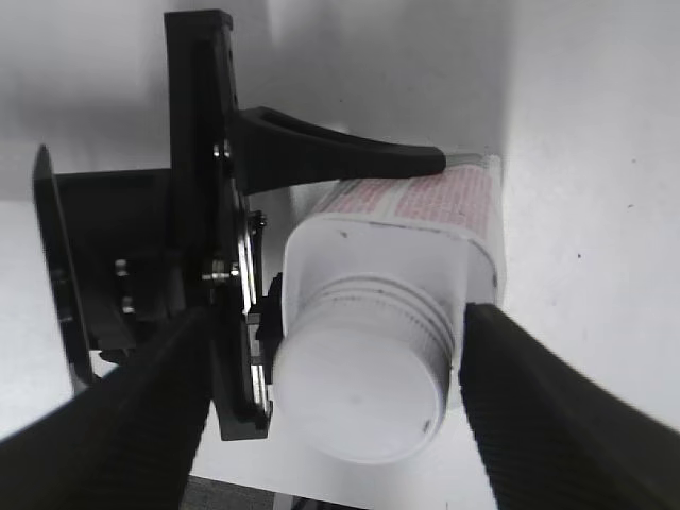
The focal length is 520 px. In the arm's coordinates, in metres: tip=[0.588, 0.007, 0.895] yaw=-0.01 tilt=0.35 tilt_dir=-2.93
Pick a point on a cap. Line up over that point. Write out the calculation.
Cap: pixel (362, 388)
Going straight down, the gripper lands at: (337, 345)
Offset right in the picture ≈ 0.010 m
Offset up in the picture ≈ 0.003 m
Picture right, in the arm's axes = (cos(yaw), sin(yaw)) = (cos(-0.01), sin(-0.01)) = (1.000, -0.010)
Picture up, in the arm's axes = (-sin(yaw), cos(yaw)) = (0.010, 1.000)
Move = offset right × picture right + offset up × picture up = 0.010 × (1.000, -0.010) + 0.003 × (0.010, 1.000) = (0.010, 0.003) m
Goal = tip + move = (0.588, 0.007) + (0.010, 0.003) = (0.598, 0.010) m
Length of the move = √(0.010² + 0.003²) = 0.010 m
Lined up already (within 0.02 m)? 0.010 < 0.02, so yes
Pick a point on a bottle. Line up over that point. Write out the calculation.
Bottle: pixel (409, 227)
Going straight down, the gripper lands at: (337, 345)
Offset right in the picture ≈ 0.011 m
Offset up in the picture ≈ 0.022 m
Picture right, in the arm's axes = (cos(yaw), sin(yaw)) = (cos(-0.01), sin(-0.01)) = (1.000, -0.010)
Picture up, in the arm's axes = (-sin(yaw), cos(yaw)) = (0.010, 1.000)
Move = offset right × picture right + offset up × picture up = 0.011 × (1.000, -0.010) + 0.022 × (0.010, 1.000) = (0.011, 0.022) m
Goal = tip + move = (0.588, 0.007) + (0.011, 0.022) = (0.599, 0.029) m
Length of the move = √(0.011² + 0.022²) = 0.025 m
Lined up already (within 0.02 m)? 0.025 ≥ 0.02, so no
